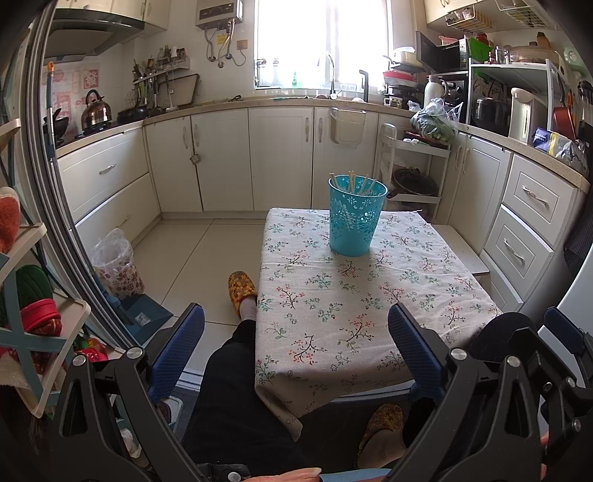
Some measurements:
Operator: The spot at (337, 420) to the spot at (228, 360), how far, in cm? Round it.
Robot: 45
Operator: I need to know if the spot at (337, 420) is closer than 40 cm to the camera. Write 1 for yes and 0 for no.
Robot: 0
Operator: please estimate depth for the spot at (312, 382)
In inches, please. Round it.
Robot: 11
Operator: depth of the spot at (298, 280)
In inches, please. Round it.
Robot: 18
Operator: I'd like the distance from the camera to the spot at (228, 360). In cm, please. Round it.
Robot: 33
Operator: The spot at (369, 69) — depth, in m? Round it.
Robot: 1.38
